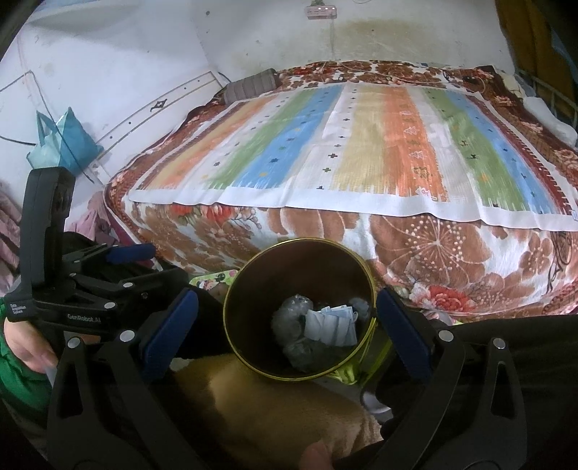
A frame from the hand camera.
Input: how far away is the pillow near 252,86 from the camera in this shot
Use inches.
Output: Looks like 46.3 inches.
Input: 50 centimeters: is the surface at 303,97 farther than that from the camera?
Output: Yes.
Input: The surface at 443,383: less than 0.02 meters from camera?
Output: No.
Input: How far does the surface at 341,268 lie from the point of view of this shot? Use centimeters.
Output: Close to 40.2 centimeters.
